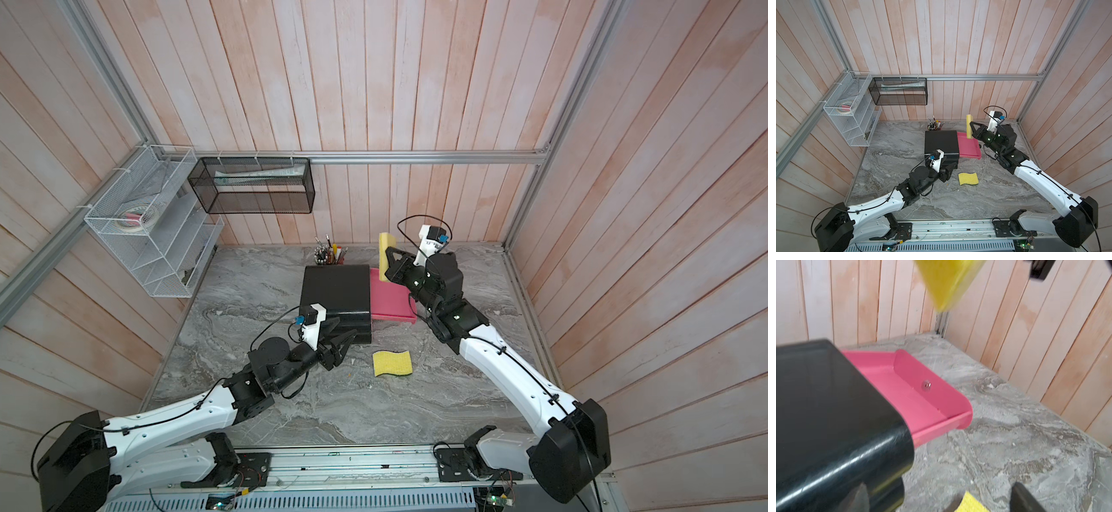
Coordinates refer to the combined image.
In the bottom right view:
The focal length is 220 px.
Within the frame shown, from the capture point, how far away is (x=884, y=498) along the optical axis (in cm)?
21.4

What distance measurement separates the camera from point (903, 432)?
19.1 centimetres

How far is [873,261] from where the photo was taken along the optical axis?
21.86 inches

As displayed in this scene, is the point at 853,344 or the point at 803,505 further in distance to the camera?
the point at 853,344

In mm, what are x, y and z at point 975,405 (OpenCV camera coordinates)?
(74, 42, 536)

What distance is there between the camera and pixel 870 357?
12.70 inches

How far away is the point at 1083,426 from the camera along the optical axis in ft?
2.094

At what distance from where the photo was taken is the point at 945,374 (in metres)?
0.610

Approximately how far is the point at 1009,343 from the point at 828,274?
1.770 feet

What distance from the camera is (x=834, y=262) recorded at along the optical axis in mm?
494

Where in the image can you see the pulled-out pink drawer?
[902,391]

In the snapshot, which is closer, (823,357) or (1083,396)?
(823,357)

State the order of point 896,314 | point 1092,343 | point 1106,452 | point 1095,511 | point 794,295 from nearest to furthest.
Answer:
point 1095,511
point 794,295
point 1106,452
point 1092,343
point 896,314

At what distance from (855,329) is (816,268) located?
0.177 m

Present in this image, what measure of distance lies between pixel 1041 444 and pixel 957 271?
1.426 ft

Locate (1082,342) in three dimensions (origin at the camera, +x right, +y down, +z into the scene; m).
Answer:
(0.358, -0.109, 0.582)

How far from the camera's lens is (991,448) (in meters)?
0.449

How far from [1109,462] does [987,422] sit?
27.3 cm
